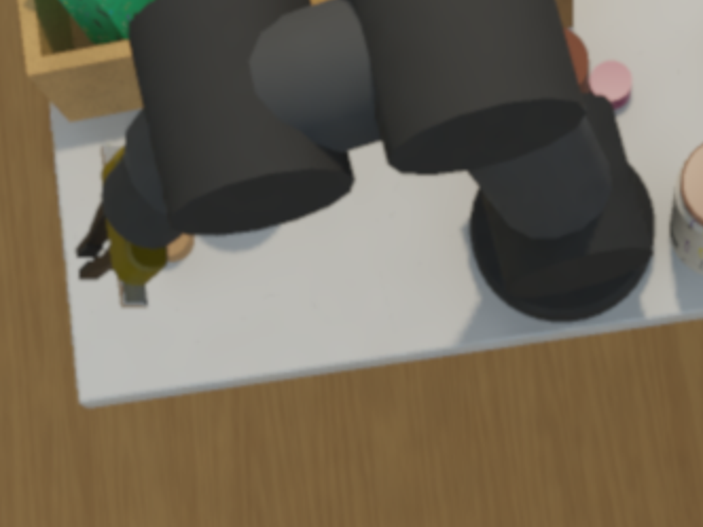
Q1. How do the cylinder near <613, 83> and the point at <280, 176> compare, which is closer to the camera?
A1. The point at <280, 176>.

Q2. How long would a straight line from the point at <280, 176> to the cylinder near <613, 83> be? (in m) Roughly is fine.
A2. Around 0.5 meters.

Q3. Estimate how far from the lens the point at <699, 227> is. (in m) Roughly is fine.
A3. Around 1.4 meters.

